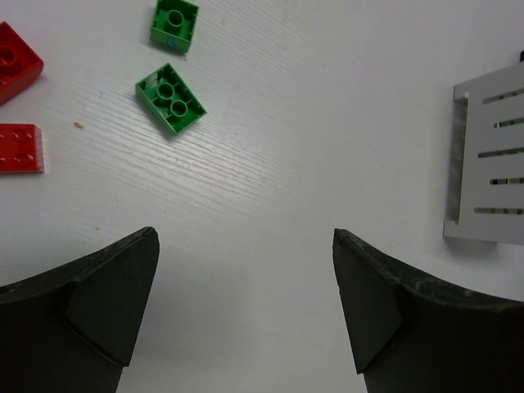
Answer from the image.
> In a horizontally flipped copy of this image, which side of the half-hidden green lego at (x=164, y=93) would the red lego at (x=20, y=139) be on, left or right?
right
> If this image were projected onto a thin screen and watched from in front of the screen, would the half-hidden green lego at (x=164, y=93) appear to the right or left of the red lego at (x=20, y=139)?
right
